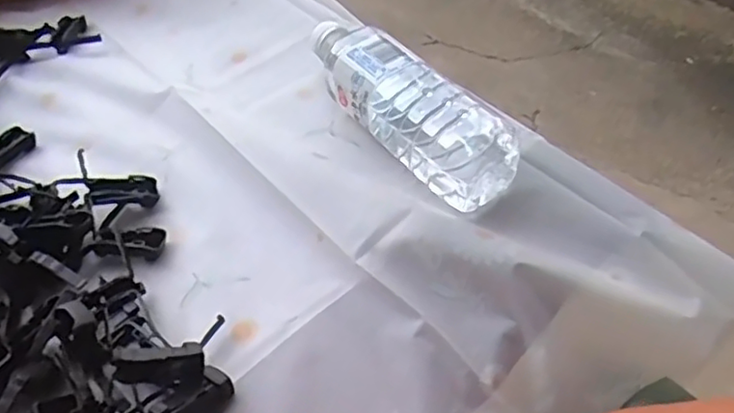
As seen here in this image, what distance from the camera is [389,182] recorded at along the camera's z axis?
447mm

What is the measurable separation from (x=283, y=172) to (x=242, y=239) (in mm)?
57

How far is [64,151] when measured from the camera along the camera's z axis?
1.659 feet

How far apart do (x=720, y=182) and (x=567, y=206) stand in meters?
0.896

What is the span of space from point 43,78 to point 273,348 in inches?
14.03

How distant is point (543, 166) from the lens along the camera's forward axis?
0.450 meters

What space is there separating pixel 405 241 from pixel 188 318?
0.144 m

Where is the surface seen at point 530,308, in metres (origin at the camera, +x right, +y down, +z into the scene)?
(0.100, 0.062, 0.381)

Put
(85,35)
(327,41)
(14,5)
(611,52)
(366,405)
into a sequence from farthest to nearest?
(611,52), (14,5), (85,35), (327,41), (366,405)

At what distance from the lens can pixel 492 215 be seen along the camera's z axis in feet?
1.406

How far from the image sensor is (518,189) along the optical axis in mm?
437

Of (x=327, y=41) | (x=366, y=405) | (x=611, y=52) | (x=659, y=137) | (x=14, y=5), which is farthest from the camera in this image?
(x=611, y=52)

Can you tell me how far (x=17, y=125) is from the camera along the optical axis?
513 mm

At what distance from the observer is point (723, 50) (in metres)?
1.394

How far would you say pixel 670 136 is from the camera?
125.7 cm

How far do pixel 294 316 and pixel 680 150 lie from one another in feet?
3.512

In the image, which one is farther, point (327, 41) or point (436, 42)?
point (436, 42)

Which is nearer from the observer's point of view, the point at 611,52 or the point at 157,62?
the point at 157,62

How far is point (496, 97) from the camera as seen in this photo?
4.668ft

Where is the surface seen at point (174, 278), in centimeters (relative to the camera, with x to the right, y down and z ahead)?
(-12.6, 4.7, 41.7)

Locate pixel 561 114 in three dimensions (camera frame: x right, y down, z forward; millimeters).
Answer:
(410, -194, 1305)

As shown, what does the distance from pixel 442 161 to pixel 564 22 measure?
128.3cm
